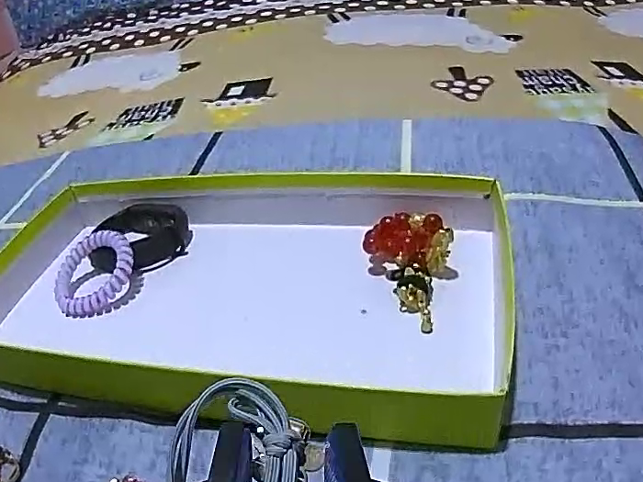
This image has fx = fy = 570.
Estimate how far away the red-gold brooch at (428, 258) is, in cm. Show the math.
Physical span ≈ 3.6 cm
Opposite edges: (392, 284), (452, 242)
Span in pixels = sqrt((452 - 392)^2 + (284 - 242)^2) = 73 px
Depth = focal length * physical span / span in pixels = 570 * 3.6 / 73 = 28.1 cm
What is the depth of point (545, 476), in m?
0.183
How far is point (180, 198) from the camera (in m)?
0.346
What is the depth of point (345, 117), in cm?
62.1
